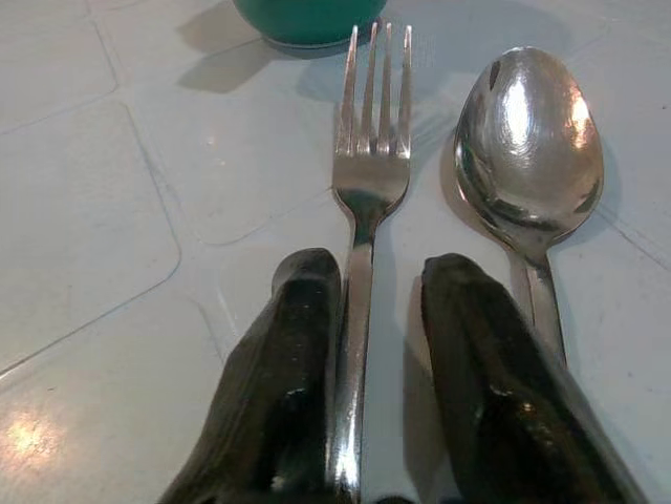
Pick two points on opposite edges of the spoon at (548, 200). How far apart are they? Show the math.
Physical size ~ 3.4 cm
Opposite edges: (490, 230), (603, 174)
Apparent size = sqrt((603 - 490)**2 + (230 - 174)**2) = 126 px
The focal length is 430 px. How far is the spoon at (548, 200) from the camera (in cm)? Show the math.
Depth = focal length * physical size / apparent size = 430 * 3.4 / 126 = 11.6 cm
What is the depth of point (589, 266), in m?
0.109
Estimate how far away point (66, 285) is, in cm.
11.5
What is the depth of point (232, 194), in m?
0.134
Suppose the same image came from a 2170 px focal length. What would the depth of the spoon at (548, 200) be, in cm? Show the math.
Depth = focal length * physical size / apparent size = 2170 * 3.4 / 126 = 58.6 cm
